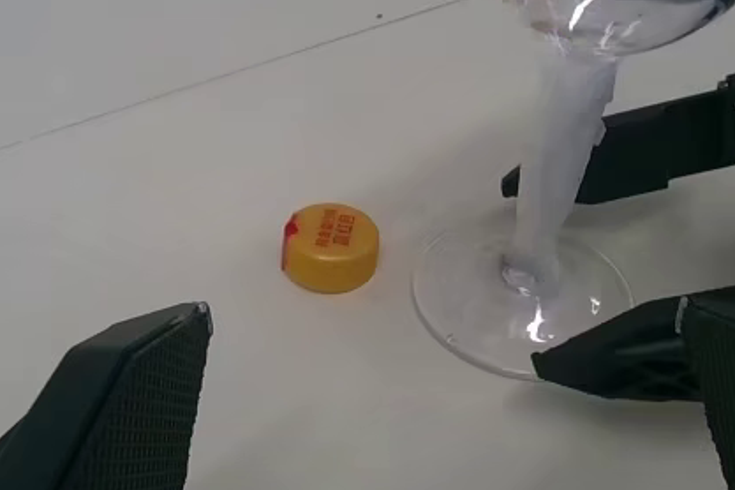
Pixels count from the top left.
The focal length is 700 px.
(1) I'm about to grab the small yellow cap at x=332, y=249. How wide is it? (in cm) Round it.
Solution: 3cm
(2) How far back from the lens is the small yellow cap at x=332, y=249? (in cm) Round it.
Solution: 21cm
